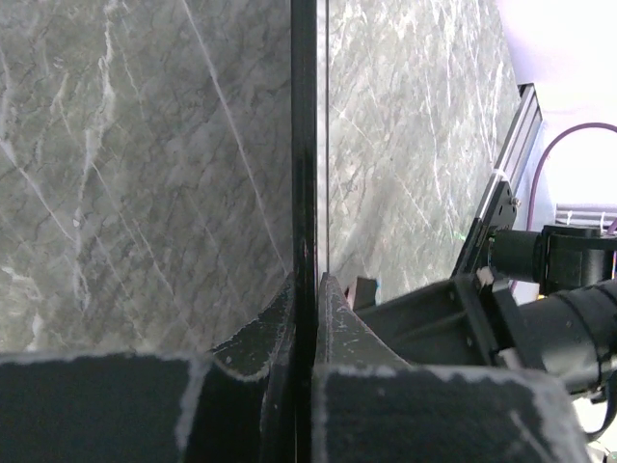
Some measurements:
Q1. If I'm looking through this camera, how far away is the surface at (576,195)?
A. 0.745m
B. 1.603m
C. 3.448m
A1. A

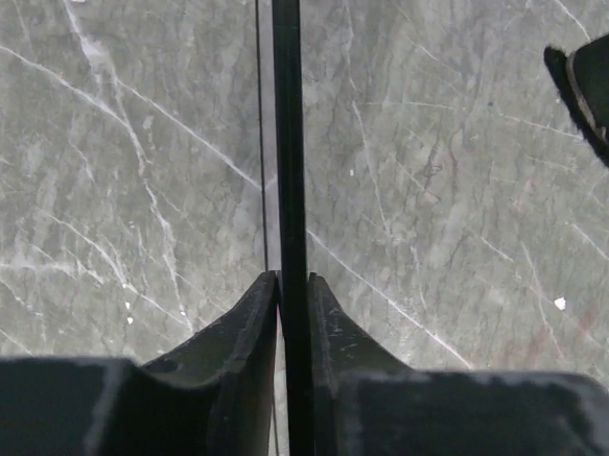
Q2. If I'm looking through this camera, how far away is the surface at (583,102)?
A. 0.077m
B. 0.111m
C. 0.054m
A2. B

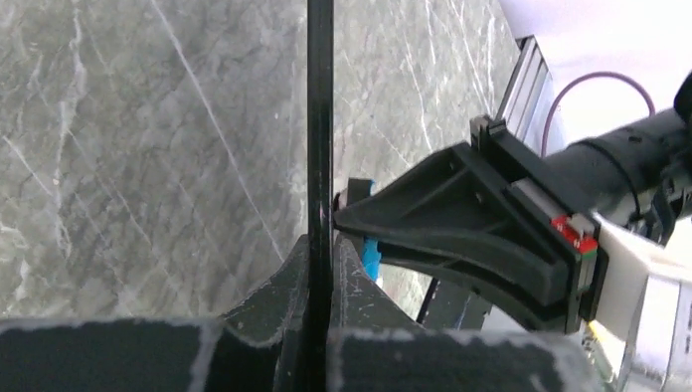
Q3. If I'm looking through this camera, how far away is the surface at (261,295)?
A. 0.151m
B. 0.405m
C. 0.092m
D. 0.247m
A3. C

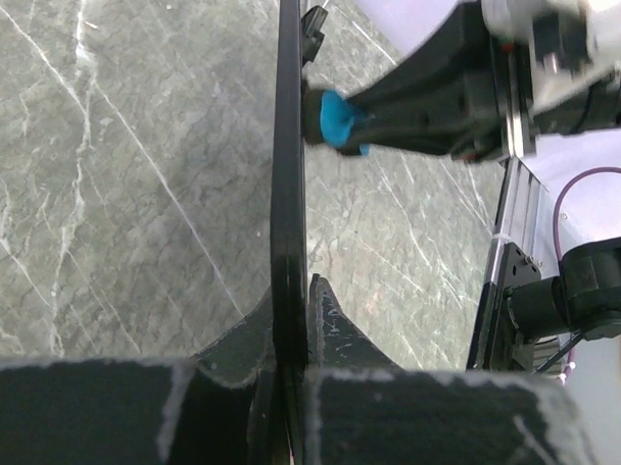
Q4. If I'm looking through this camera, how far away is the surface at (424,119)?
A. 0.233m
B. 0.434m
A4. A

